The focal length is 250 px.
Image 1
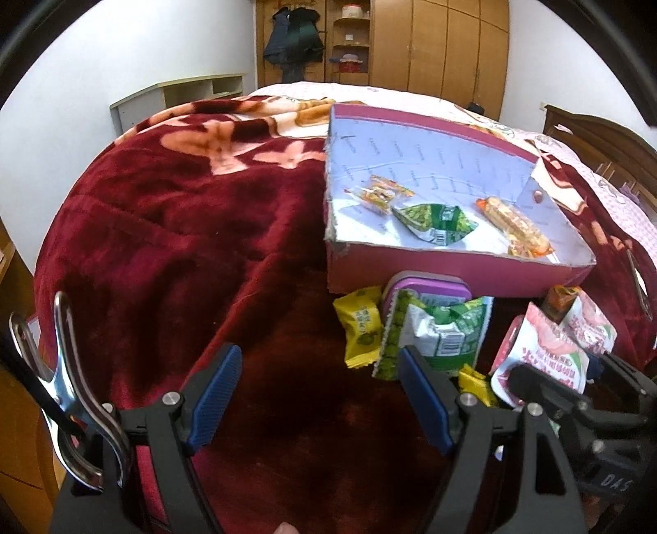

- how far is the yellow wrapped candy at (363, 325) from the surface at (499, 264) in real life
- 3.9 inches
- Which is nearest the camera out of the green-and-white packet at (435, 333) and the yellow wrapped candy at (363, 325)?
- the green-and-white packet
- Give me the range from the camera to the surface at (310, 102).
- 21.0 inches
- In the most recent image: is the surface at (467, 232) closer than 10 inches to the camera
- yep
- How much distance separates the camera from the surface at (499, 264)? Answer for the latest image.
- 5.2 inches
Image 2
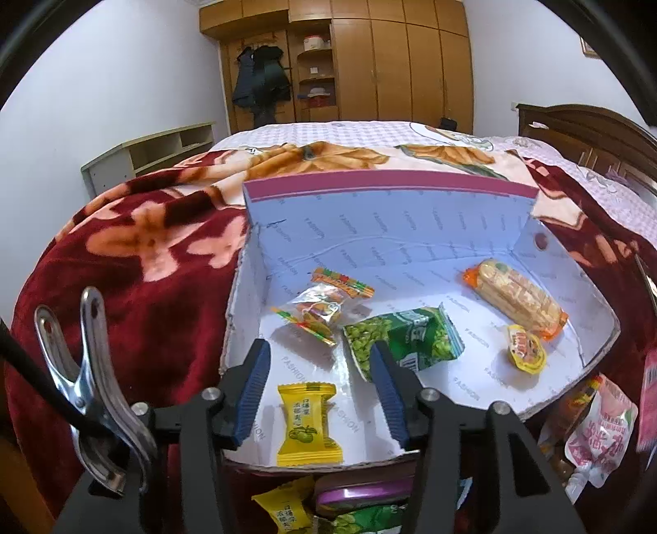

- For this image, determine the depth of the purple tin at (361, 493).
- 2.9 inches
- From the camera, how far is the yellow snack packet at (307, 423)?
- 4.4 inches
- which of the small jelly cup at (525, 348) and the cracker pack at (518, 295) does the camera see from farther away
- the cracker pack
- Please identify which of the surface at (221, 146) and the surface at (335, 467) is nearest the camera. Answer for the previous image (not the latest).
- the surface at (335, 467)
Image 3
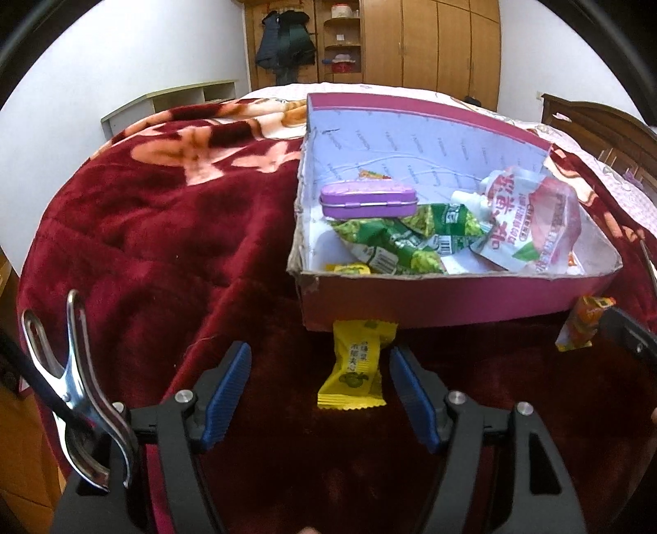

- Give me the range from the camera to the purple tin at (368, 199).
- 5.1 inches
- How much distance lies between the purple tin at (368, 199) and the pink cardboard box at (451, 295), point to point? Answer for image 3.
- 2.6 inches
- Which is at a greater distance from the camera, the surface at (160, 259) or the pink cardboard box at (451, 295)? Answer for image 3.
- the surface at (160, 259)
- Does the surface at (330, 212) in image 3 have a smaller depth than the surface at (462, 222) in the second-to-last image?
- yep
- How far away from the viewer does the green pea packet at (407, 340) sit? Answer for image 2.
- 5.5 inches
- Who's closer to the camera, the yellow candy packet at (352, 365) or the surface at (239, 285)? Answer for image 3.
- the yellow candy packet at (352, 365)
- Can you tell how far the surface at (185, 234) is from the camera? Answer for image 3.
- 6.4 inches
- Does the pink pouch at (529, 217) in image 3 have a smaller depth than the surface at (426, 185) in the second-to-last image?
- yep
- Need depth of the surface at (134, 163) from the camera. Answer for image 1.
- 7.8 inches
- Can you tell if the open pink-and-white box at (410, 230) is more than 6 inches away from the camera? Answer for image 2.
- yep
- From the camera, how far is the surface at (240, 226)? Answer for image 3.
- 7.3 inches
